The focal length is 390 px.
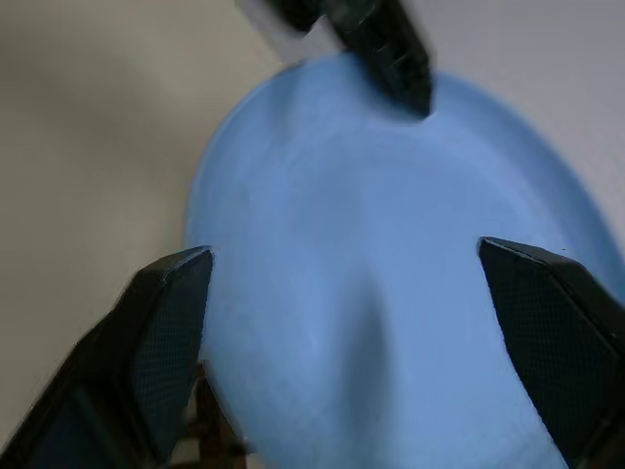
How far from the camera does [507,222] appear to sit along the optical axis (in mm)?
184

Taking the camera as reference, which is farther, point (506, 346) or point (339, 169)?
point (339, 169)

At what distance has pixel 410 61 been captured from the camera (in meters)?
0.158

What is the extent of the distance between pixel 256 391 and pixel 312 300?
39mm

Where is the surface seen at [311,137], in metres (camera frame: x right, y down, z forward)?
(0.001, -0.040, 0.158)

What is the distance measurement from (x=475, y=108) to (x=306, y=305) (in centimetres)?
13.3

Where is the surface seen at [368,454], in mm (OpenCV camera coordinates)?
(19, 69, 121)

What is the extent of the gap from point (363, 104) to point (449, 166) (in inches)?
2.01

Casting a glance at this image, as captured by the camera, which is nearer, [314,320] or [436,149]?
[314,320]

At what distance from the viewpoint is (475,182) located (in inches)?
7.29

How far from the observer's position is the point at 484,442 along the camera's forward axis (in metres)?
0.132

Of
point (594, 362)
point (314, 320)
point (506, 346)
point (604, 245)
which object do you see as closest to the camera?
point (594, 362)

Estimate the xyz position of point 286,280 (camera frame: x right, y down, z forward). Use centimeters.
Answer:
(-0.7, 1.6, 13.6)

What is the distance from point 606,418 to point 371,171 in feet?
0.400

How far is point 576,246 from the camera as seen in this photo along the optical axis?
0.593ft

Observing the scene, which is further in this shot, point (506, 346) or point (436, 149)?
point (436, 149)

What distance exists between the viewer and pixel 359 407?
0.418 ft

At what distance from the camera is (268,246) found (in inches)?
5.43

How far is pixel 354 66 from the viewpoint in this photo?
165 mm

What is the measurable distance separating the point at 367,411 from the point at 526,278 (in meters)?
0.073

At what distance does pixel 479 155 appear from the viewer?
0.189m

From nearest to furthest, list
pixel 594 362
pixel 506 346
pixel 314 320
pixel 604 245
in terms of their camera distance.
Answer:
1. pixel 594 362
2. pixel 506 346
3. pixel 314 320
4. pixel 604 245

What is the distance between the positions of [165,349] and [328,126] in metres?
0.120
